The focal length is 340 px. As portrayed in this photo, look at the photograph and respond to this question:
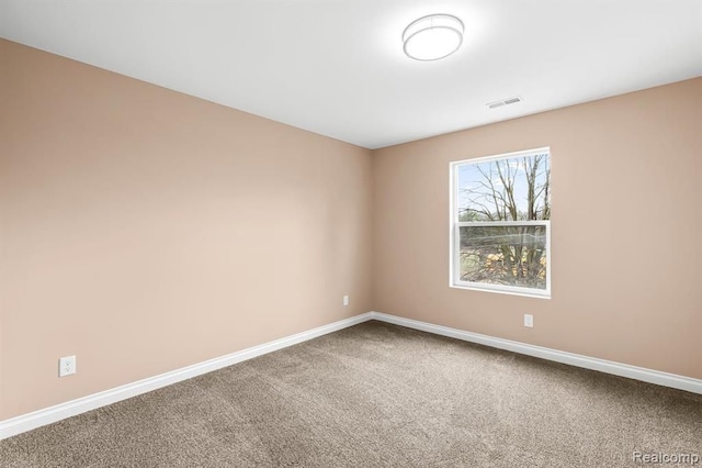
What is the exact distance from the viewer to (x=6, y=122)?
6.78ft

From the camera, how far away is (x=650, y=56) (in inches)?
89.6

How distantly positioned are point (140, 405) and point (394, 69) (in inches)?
120

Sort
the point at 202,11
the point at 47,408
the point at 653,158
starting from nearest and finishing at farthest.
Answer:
the point at 202,11 → the point at 47,408 → the point at 653,158

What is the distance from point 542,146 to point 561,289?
140 centimetres

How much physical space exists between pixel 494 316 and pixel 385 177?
222 centimetres

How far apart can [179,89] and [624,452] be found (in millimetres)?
3962

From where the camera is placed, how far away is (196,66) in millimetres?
2436

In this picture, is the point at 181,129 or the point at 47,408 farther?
the point at 181,129

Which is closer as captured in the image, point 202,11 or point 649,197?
point 202,11

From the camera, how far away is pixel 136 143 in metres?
2.61

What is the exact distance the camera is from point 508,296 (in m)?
3.58

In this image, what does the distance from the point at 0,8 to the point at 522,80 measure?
332cm

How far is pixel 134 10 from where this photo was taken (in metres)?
1.83

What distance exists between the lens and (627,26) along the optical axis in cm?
195

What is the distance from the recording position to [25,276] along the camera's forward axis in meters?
2.14

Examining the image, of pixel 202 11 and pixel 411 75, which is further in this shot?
pixel 411 75

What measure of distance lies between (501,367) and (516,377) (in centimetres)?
21

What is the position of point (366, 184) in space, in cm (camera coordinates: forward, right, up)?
(474, 22, 70)

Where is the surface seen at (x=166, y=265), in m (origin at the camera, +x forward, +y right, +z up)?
(2.77, -1.52, -0.26)

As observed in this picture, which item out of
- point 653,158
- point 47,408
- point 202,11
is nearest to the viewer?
point 202,11

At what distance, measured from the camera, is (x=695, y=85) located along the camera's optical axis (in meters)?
2.56

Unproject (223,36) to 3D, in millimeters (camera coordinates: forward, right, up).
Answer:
(2072, -785, 1209)
